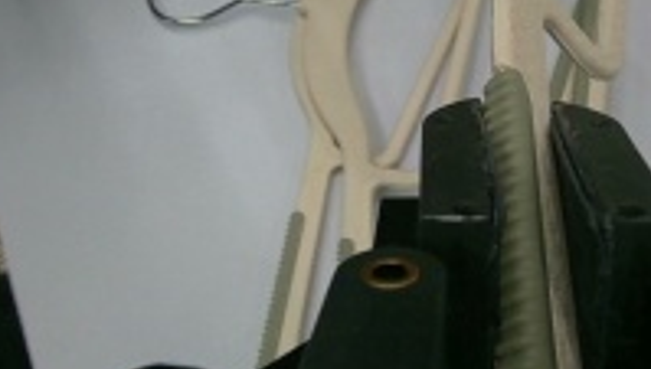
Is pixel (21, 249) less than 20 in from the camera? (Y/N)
Y
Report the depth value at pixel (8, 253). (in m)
0.284 m
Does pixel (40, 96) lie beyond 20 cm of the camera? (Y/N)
Y
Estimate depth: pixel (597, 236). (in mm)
74 mm
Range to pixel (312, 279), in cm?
25.1 cm
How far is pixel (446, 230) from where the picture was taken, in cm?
7.7 cm
